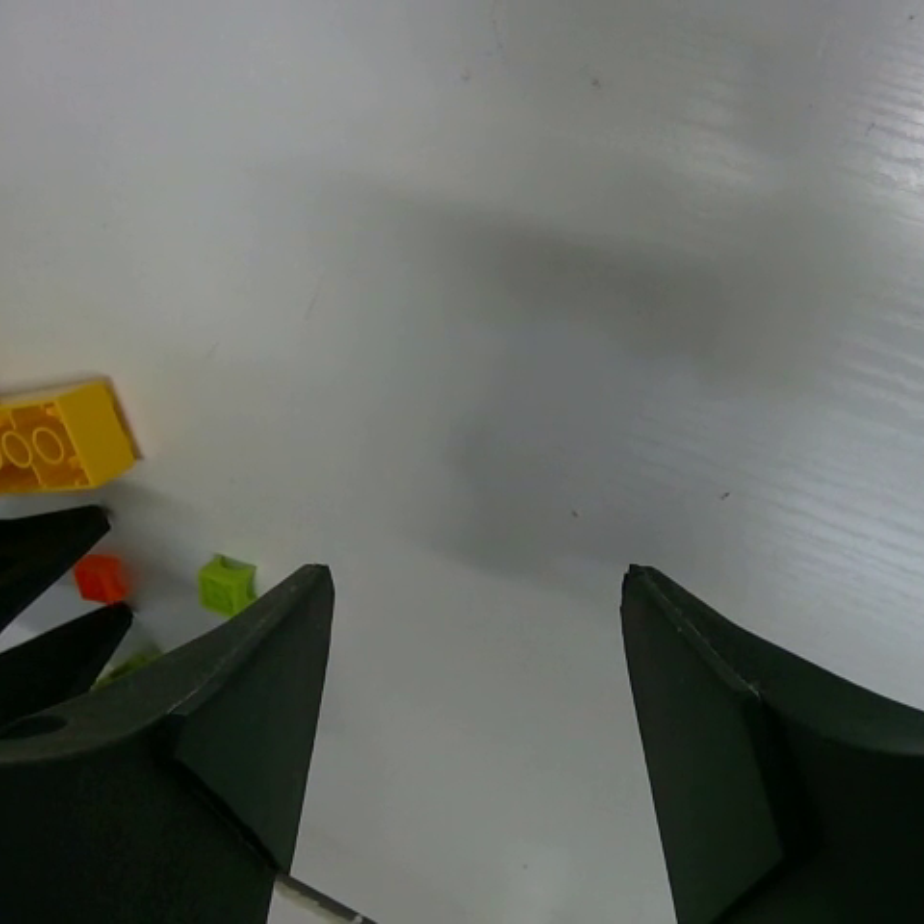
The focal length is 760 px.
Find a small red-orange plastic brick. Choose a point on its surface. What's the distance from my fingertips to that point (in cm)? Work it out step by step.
Where the fingertips would meet: at (475, 582), depth ≈ 14.9 cm
Small red-orange plastic brick: at (101, 578), depth ≈ 29.0 cm
Ahead = object depth − fingertip depth = 29.0 − 14.9 = 14.1 cm
Right of the fingertips ≈ -14.7 cm
Down from the fingertips ≈ 2.0 cm
Distance = √(ahead² + right² + down²) = √(14.1² + (-14.7)² + 2.0²) = 20.5 cm
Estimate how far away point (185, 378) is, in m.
0.243
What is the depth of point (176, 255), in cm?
22.5
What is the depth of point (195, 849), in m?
0.078
